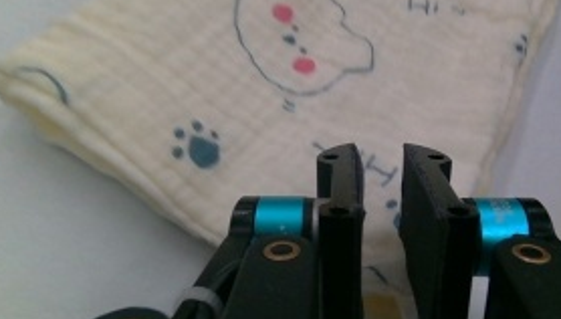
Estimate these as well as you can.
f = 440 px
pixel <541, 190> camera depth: 14.0 cm
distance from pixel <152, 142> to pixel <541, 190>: 12.7 cm
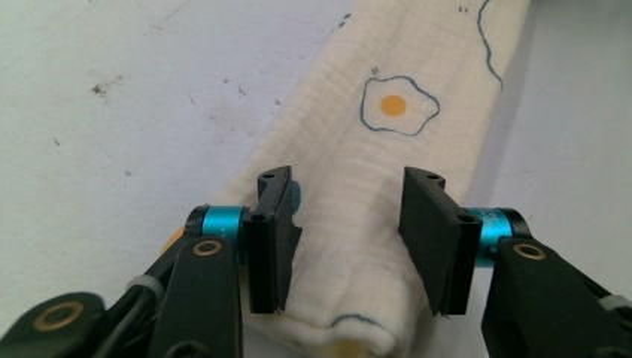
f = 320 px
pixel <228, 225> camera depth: 7.7 cm
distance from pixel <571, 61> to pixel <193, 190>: 19.3 cm
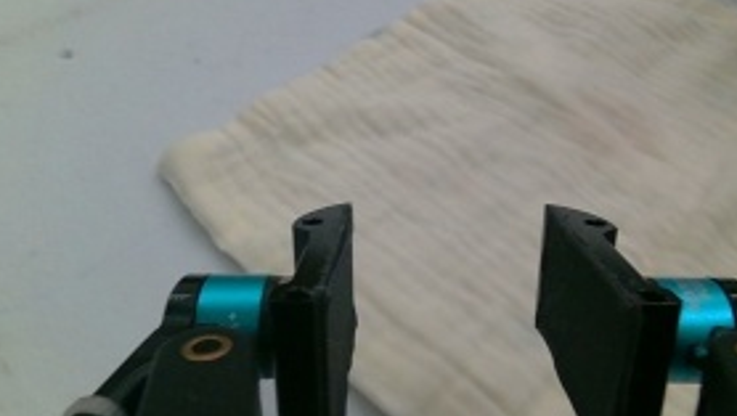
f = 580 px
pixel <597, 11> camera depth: 31.7 cm
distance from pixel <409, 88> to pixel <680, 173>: 12.1 cm
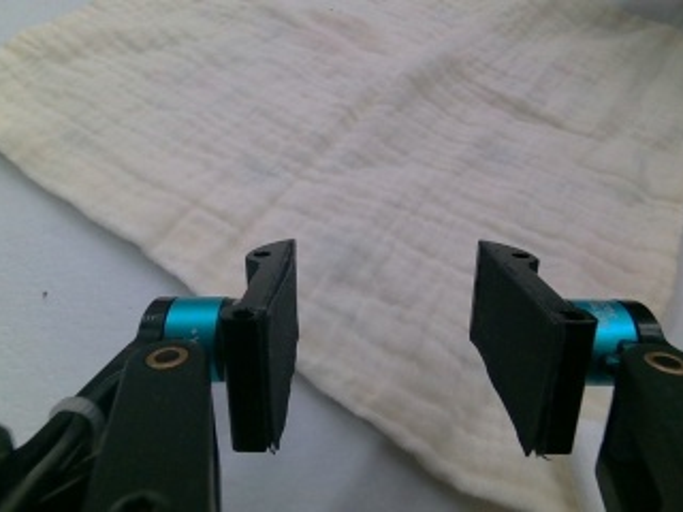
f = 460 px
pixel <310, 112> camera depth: 20.8 cm
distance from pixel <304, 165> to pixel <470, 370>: 10.1 cm
